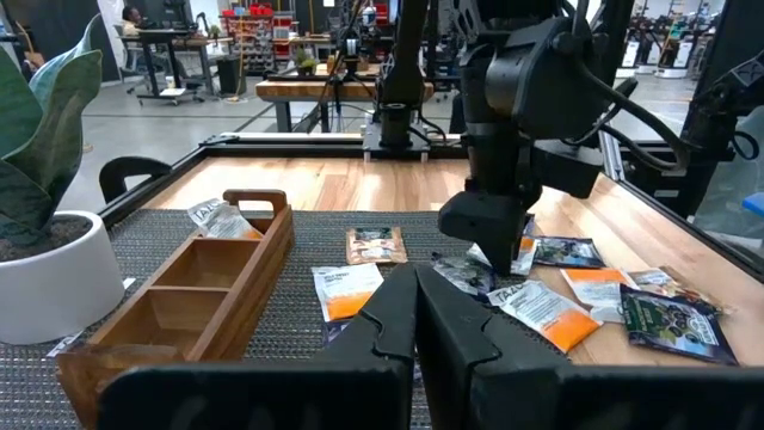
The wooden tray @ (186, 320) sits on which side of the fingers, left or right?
Left.
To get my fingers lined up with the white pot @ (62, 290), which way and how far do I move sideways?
Left: 265 millimeters.
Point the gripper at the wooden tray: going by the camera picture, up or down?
Down.
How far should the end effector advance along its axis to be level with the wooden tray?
Around 163 millimeters.
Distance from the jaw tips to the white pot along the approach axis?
Around 167 millimeters.
